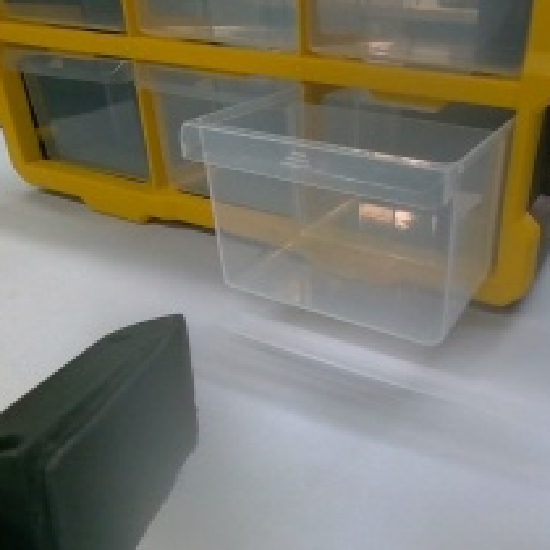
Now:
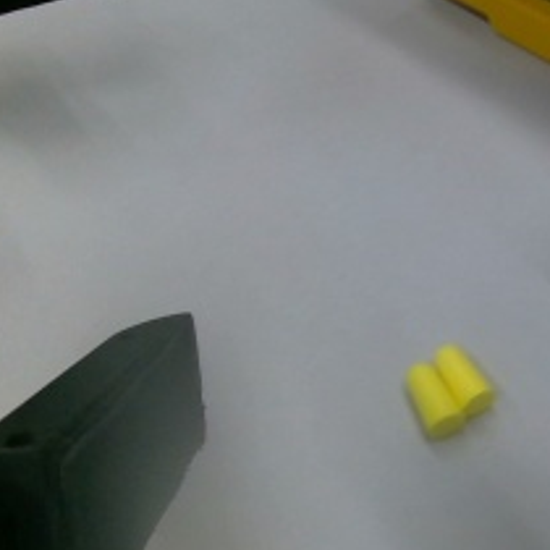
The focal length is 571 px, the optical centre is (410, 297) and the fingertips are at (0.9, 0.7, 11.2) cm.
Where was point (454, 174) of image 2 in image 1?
[53, 305]
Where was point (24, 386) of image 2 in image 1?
out of view
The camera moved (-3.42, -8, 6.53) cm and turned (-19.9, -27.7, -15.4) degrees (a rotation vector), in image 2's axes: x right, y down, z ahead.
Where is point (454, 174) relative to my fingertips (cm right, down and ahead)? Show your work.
Match in image 1: (53, 305)
Lens distortion: small
Corrected for the turn = (53, 305) rotated by (19.9, 27.7, 15.4) degrees = (389, 58)
Shift in y = 58 - 174 = -116 px
Pixels from centre = 58 - 297 = -239 px
Depth = (focal length * move down - pixels from centre * move ahead) / shift = (571 * (-8) - (-239) * 6.53) / (-116) = (-4568 - (-1560.67)) / (-116) = -3007.33 / (-116) = 25.9 cm
Right of the camera = (x - centre x) * depth / focal length = (454 - 410) * 25.9 / 571 = 2.0 cm
Down from the camera = (y - centre y) * depth / focal length = (174 - 297) * 25.9 / 571 = -5.6 cm
From the fingertips = (right, down, depth) - fingertips = (2.0, -5.6, 25.9) - (0.9, 0.7, 11.2) = (1.1, -6.3, 14.7) cm
Is that point where the fingertips would close? no
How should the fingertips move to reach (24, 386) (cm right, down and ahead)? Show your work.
Match in image 1: out of view, so can't triangulate
Depth ~ 20.0 cm
Right of the camera = (x - centre x) * depth / focal length = (24 - 410) * 20.0 / 571 = -13.5 cm
Down from the camera = (y - centre y) * depth / focal length = (386 - 297) * 20.0 / 571 = 3.1 cm
From the fingertips = (right, down, depth) - fingertips = (-13.5, 3.1, 20.0) - (0.9, 0.7, 11.2) = (-14.4, 2.4, 8.8) cm
Is that point where the fingertips would close? no
